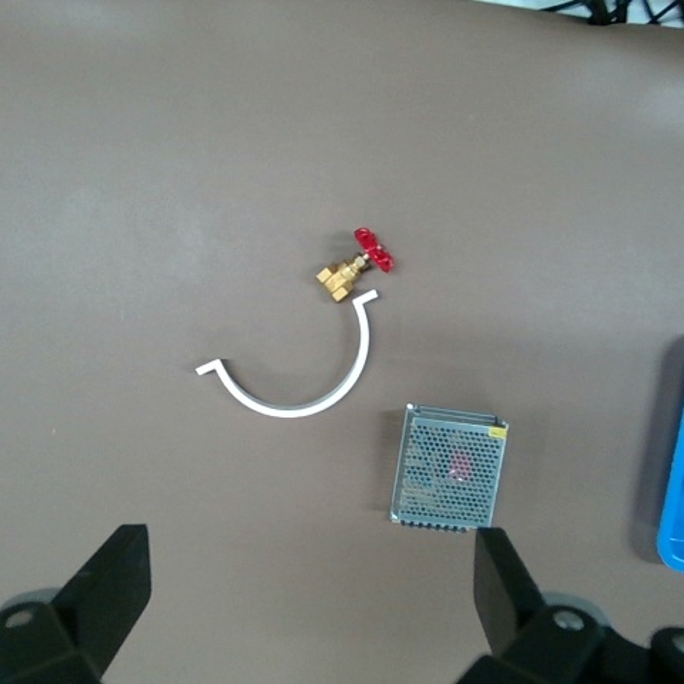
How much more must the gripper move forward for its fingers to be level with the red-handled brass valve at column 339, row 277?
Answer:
About 398 millimetres.
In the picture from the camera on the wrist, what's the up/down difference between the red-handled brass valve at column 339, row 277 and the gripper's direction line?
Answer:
Up 98 millimetres.
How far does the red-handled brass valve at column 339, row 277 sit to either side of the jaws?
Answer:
Right 3 millimetres.
